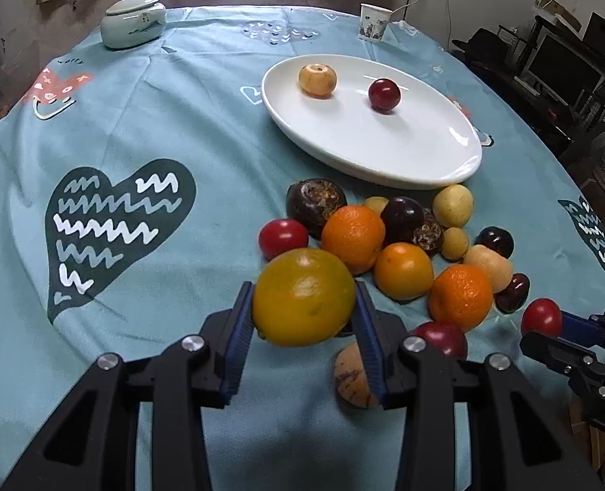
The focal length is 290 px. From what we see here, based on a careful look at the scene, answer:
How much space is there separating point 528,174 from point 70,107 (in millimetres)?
631

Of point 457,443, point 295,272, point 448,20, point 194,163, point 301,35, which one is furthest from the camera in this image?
point 448,20

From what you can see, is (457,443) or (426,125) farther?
(426,125)

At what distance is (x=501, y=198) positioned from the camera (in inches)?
10.95

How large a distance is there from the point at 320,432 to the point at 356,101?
1.127 feet

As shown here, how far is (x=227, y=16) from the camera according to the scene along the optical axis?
49.2 centimetres

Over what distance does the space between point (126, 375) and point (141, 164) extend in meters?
0.215

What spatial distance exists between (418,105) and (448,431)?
0.395 m

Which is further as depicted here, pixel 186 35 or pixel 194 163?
pixel 186 35

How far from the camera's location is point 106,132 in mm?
242

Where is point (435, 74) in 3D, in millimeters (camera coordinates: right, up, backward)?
(255, 317, -443)

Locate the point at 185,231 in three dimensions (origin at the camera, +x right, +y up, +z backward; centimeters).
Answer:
(-8.4, 0.9, -19.8)

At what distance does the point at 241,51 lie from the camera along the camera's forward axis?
0.386 m

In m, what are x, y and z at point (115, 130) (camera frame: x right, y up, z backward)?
(-0.199, 0.116, -0.245)

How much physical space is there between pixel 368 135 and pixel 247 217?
161 mm

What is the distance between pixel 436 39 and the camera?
106.6 cm

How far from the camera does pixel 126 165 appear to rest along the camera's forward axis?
223 millimetres

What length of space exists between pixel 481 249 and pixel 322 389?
152 mm

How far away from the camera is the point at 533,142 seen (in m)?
0.372

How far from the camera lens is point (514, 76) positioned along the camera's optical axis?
875mm

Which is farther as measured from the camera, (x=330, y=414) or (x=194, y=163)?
(x=194, y=163)

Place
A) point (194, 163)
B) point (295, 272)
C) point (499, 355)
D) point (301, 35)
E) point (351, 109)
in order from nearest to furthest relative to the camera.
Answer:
point (499, 355)
point (295, 272)
point (194, 163)
point (351, 109)
point (301, 35)

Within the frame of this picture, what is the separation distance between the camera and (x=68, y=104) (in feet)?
0.848
